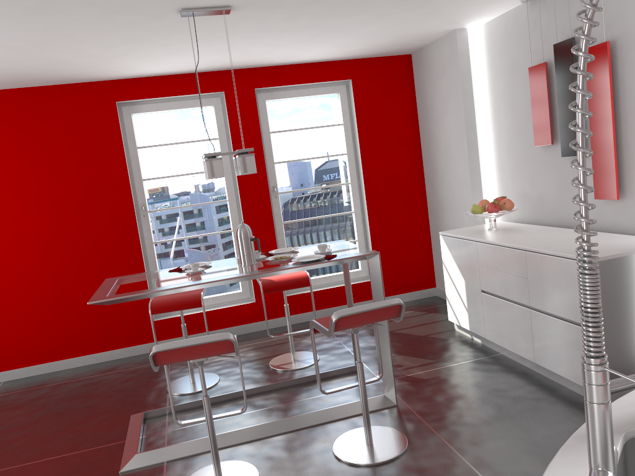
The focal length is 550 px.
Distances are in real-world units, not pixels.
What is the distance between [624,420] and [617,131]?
2.79 meters

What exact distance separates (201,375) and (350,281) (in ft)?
5.25

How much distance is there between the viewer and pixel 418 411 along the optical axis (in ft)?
11.1

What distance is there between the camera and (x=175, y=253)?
5459 millimetres

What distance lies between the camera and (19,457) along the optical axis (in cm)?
348

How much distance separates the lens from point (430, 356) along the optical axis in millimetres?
4271

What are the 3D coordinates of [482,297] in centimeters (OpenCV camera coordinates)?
(125, 45, 418)

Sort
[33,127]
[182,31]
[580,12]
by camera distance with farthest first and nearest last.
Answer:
1. [33,127]
2. [182,31]
3. [580,12]

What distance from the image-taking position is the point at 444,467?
2.75 metres

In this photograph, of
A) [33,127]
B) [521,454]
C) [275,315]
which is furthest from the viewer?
[275,315]

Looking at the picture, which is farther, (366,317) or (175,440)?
(175,440)

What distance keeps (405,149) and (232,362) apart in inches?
111

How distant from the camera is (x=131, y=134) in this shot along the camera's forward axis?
5246 millimetres

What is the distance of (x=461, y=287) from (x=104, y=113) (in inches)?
140

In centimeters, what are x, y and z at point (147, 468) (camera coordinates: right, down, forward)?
(-96, 131, 312)

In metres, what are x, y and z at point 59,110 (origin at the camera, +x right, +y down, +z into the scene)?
(-2.33, -1.15, 4.97)

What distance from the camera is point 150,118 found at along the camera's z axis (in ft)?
17.4

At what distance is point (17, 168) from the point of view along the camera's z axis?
493 centimetres

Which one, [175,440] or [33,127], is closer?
[175,440]

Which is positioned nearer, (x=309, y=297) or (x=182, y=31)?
(x=182, y=31)

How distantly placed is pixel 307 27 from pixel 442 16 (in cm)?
109

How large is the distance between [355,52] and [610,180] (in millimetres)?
2690

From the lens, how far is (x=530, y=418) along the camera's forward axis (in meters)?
3.12
